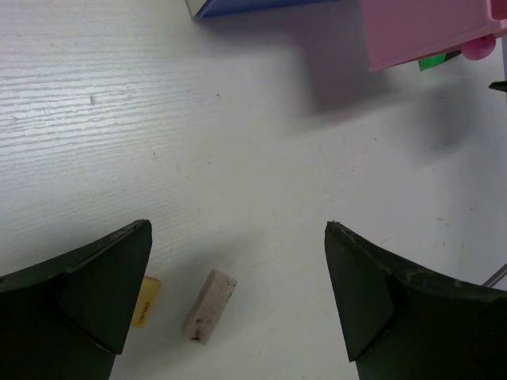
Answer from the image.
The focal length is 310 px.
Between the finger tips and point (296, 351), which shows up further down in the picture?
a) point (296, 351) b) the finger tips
a) point (296, 351)
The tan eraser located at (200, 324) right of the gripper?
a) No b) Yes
a) No
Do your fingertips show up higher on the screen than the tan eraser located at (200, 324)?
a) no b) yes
b) yes
